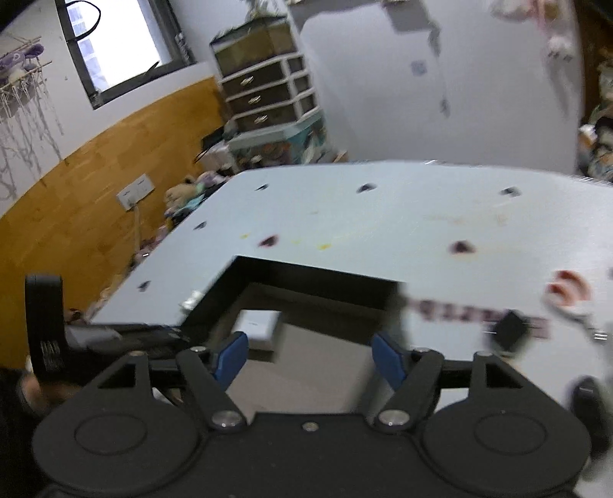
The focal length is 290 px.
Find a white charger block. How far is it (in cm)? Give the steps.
Location: (260, 324)
Edge pixels: (253, 349), (258, 310)
Size in the image = sqrt((258 - 253)^2 + (349 - 310)^2) = 39 px
Physical size: about 4.3 cm
Distance = focal length * physical size / size in the image = 290 * 4.3 / 39 = 32.0 cm
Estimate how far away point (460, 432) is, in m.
0.046
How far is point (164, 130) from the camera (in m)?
1.077
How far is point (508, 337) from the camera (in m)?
0.213
